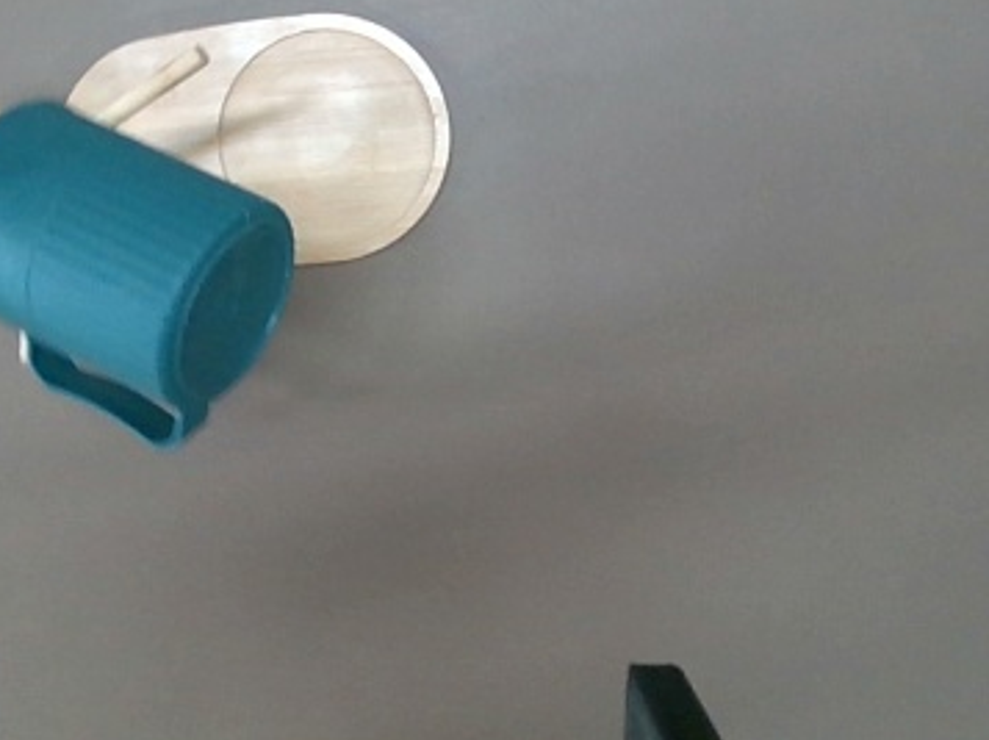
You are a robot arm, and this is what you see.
**Fingertips: closer than 13 cm to the cup at (109, 275)? Answer in JSON.**
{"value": false}

